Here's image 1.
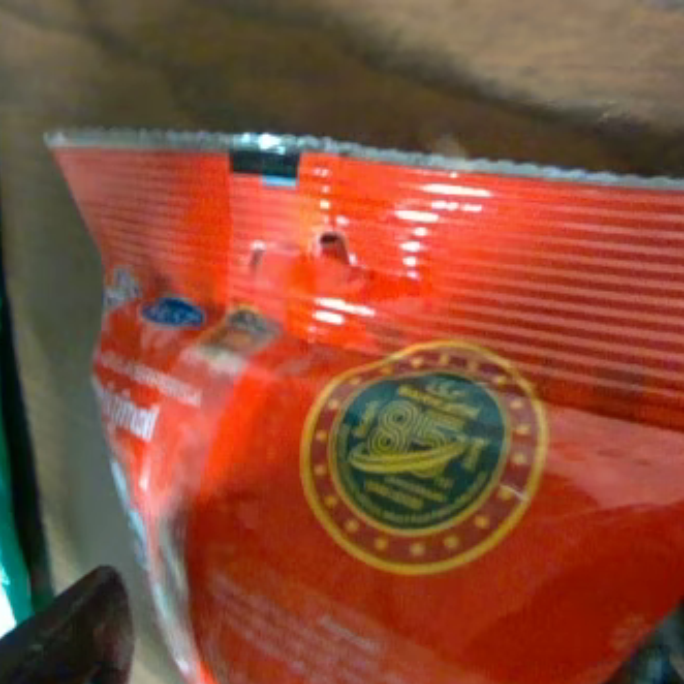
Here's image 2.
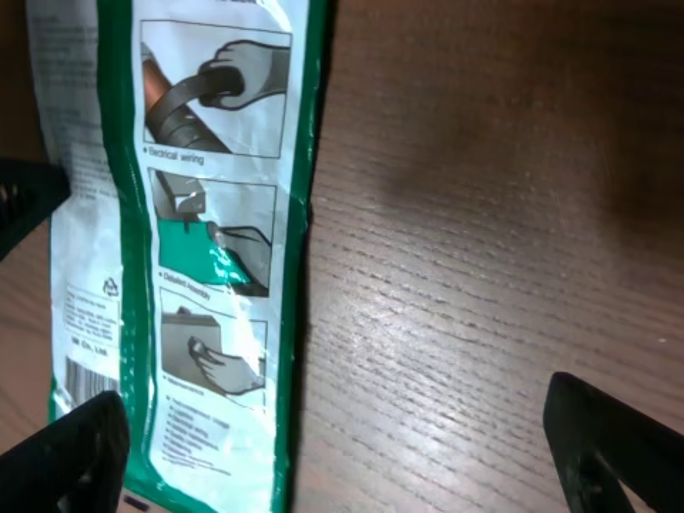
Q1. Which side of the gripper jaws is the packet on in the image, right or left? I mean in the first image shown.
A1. right

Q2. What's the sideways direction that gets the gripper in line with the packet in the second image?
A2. left

